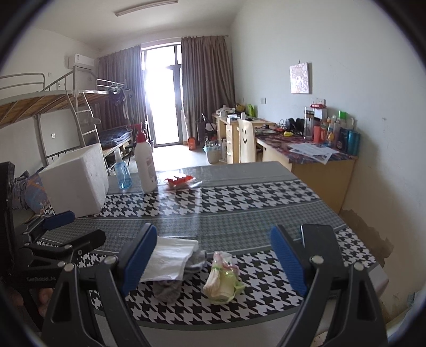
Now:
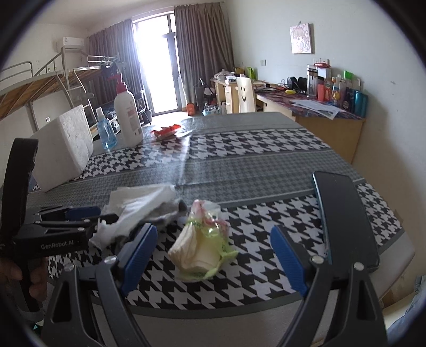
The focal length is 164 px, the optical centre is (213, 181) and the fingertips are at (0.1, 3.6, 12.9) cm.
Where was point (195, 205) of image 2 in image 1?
[216, 256]
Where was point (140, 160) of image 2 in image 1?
[159, 208]
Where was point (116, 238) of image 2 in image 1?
[160, 280]
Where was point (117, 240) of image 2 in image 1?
[160, 281]
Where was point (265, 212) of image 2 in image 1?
[263, 257]
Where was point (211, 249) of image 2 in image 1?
[229, 284]
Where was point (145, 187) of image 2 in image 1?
[174, 238]
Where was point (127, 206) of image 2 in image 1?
[164, 254]
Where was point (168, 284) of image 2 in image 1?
[197, 308]
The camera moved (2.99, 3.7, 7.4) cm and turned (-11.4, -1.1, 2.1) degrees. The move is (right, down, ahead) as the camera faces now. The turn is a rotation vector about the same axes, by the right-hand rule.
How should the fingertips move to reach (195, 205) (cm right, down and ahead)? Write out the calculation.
Match in image 1: (216, 256)
Lens distortion: small
Corrected for the turn = (216, 256) rotated by (11.4, 1.1, -2.1) degrees = (221, 219)
Disparity in x = 221 - 195 = 26 px
Pixels from centre = 221 - 213 = 8 px
Depth = (focal length · move right - pixels from centre · move ahead) / disparity = (164 · 2.99 - 8 · 7.4) / 26 = (490.36 - 59.2) / 26 = 431.16 / 26 = 16.6 cm
Right of the camera = (x - centre x) · depth / focal length = (195 - 213) · 16.6 / 164 = -1.8 cm
Down from the camera = (y - centre y) · depth / focal length = (205 - 181) · 16.6 / 164 = 2.4 cm
From the fingertips = (right, down, depth) - fingertips = (-1.8, 2.4, 16.6) - (0.1, 3.6, 12.9) = (-1.9, -1.2, 3.7) cm
Between the fingers? no
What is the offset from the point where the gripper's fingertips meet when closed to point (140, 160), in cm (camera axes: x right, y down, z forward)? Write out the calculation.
Match in image 1: (159, 208)
Lens distortion: too large to triangulate
Estimated depth ≈ 32.1 cm
Right of the camera ≈ -15.3 cm
Down from the camera ≈ -4.6 cm
From the fingertips = (right, down, depth) - fingertips = (-15.3, -4.6, 32.1) - (0.1, 3.6, 12.9) = (-15.4, -8.2, 19.2) cm
Between the fingers? no
